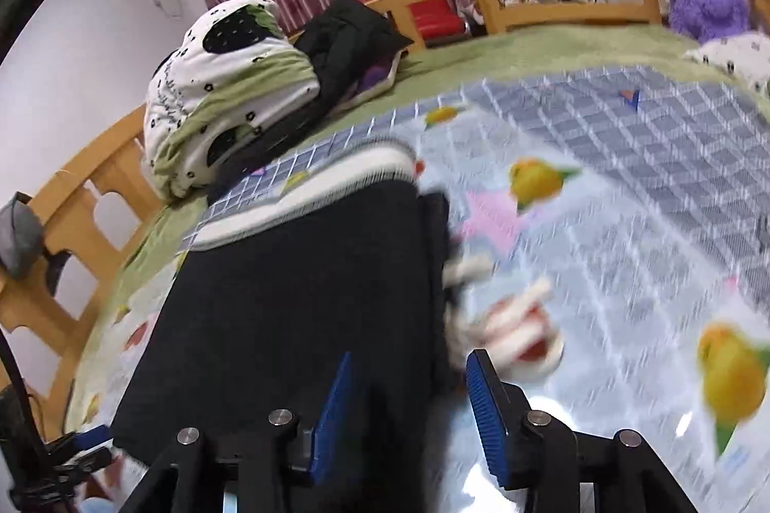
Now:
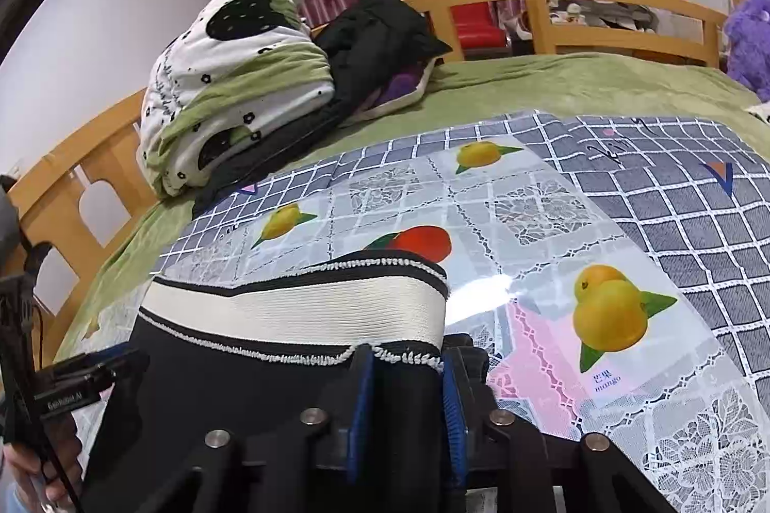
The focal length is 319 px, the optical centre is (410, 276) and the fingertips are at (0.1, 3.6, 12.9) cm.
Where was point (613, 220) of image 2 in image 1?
[540, 139]
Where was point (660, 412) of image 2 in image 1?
[577, 230]
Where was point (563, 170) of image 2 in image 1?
[504, 116]
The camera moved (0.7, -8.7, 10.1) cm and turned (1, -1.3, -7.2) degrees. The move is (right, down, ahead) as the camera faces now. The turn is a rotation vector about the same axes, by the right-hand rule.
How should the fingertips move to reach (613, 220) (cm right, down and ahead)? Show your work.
Same point in image 1: (540, 139)
Lens distortion: too large to triangulate
Depth by eye: about 21.9 cm
Right of the camera: about 16.7 cm
Down from the camera: about -4.6 cm
From the fingertips = (right, down, depth) - fingertips = (16.7, -4.6, 21.9) - (0.1, 3.6, 12.9) = (16.6, -8.2, 9.0) cm
Between the fingers? no
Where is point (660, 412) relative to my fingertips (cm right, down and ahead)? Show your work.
Same point in image 1: (577, 230)
Lens distortion: too large to triangulate
Depth by eye: about 11.6 cm
Right of the camera: about 13.1 cm
Down from the camera: about 7.1 cm
From the fingertips = (right, down, depth) - fingertips = (13.1, 7.1, 11.6) - (0.1, 3.6, 12.9) = (13.0, 3.5, -1.3) cm
Between the fingers? no
